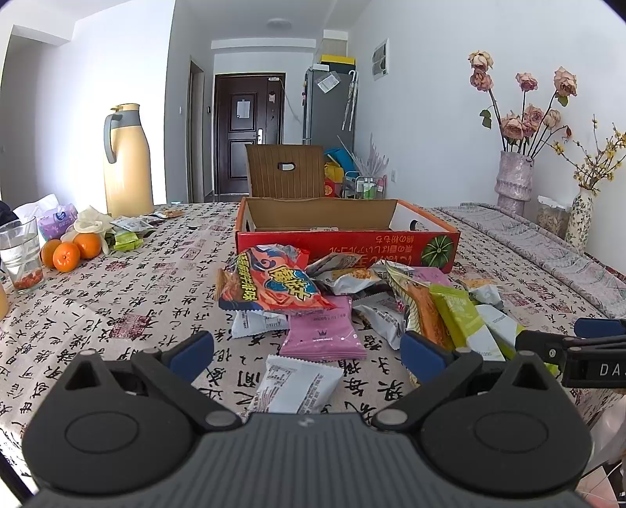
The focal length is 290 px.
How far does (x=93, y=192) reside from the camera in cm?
247.1

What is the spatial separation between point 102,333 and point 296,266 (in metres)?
0.23

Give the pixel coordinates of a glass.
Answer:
(22,254)

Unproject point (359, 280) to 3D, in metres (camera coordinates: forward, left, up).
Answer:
(0.302, -0.054, -0.019)

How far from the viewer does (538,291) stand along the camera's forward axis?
1.215 feet

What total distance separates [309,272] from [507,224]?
0.72 meters

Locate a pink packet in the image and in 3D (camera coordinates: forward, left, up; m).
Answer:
(321, 332), at (0.255, -0.012, -0.063)

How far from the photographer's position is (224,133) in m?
4.42

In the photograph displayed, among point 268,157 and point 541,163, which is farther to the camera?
point 268,157

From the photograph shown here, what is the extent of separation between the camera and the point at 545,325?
283mm

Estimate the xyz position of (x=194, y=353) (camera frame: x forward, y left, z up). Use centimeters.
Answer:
(11.1, 4.7, -3.8)

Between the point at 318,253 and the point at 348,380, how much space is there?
7.21 inches

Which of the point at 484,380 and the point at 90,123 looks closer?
the point at 484,380

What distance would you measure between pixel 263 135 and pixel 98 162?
282.7cm

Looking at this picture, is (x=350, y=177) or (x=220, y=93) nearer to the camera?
(x=350, y=177)

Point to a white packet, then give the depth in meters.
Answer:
[297, 385], 0.190 meters

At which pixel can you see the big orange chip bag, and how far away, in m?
[270,283], 0.260 m

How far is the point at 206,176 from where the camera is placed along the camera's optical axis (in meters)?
4.11

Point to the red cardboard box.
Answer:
(344, 242)

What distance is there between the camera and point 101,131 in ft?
7.34

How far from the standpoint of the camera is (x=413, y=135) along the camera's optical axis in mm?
1702

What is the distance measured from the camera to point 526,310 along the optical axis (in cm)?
32.3

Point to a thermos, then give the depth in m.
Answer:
(127,160), 0.606 m
